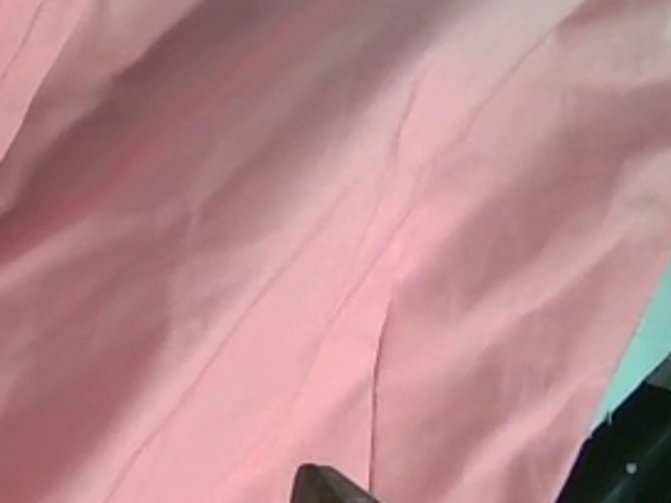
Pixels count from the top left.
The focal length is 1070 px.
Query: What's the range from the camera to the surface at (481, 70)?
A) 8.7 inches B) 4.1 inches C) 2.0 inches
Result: A
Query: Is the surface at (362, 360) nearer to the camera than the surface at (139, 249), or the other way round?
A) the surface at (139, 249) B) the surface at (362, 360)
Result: A
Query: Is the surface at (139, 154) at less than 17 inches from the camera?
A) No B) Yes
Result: B
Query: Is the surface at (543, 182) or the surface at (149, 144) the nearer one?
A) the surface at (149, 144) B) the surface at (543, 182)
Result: A
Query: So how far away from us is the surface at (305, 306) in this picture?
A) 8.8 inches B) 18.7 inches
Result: A
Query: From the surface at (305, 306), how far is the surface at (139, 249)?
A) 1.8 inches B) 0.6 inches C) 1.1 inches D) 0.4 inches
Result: A
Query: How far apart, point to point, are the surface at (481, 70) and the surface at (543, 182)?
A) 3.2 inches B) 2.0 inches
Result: B
